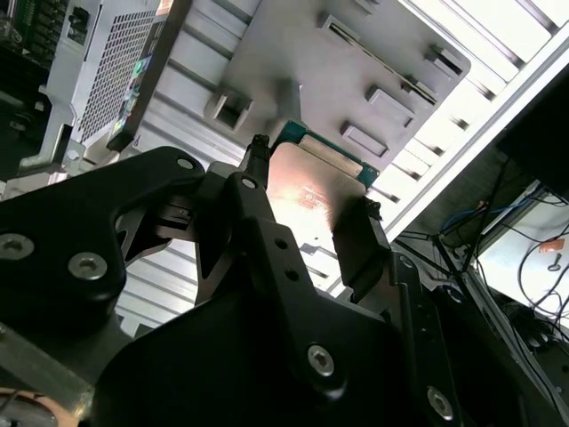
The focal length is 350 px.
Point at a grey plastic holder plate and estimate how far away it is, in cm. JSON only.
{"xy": [289, 44], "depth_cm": 36.0}
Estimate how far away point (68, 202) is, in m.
0.074
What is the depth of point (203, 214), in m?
0.106
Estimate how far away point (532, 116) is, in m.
1.203
